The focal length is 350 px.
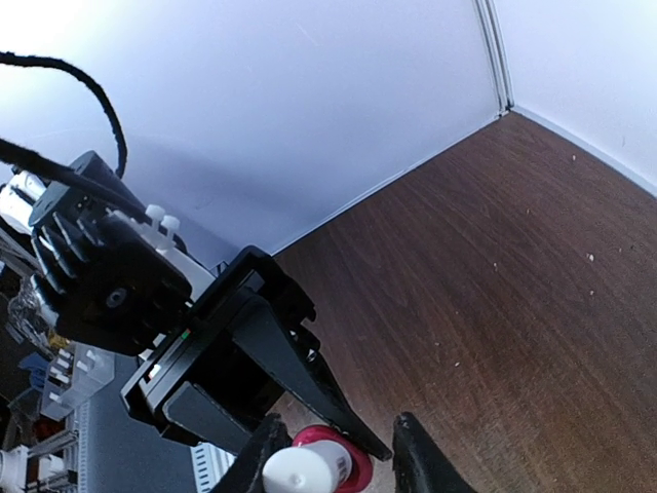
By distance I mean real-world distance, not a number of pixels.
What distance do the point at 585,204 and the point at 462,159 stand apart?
249 millimetres

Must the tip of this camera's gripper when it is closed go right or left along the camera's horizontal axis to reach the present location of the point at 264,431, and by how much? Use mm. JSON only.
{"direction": "left", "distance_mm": 19}

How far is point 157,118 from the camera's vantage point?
49.7 cm

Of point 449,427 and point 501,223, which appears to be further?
point 501,223

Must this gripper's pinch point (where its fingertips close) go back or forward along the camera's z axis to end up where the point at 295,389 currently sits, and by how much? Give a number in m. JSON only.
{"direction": "forward", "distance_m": 0.029}

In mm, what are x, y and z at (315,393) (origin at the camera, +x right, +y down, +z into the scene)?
(-6, 55, 120)

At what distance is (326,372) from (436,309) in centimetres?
31.5

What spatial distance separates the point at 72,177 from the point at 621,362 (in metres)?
0.487

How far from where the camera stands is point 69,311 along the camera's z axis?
0.231ft

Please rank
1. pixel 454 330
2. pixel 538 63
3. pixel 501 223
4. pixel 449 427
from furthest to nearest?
pixel 538 63 → pixel 501 223 → pixel 454 330 → pixel 449 427

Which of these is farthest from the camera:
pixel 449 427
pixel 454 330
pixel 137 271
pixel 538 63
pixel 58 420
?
pixel 58 420

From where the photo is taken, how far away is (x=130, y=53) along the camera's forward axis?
420 millimetres

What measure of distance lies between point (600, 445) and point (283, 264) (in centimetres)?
57.1

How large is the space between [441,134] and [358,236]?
0.999ft

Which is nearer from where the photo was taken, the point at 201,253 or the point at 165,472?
the point at 165,472

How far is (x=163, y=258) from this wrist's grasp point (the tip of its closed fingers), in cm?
7.5

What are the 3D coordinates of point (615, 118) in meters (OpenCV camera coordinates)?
(0.466, -0.208, 0.418)

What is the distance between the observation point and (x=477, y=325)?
1.353ft

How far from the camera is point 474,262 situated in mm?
473

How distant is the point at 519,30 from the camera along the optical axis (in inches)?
20.04

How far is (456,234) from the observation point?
0.516 m

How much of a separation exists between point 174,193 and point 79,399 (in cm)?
56.6

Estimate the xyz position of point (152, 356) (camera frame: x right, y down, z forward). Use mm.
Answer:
(-82, 51, 138)

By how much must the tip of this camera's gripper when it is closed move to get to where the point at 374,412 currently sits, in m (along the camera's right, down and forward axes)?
(0.049, 0.155, 0.306)

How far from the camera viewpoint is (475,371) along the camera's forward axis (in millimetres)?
376

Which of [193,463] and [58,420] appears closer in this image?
[193,463]

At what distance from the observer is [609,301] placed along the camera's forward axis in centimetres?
34.0
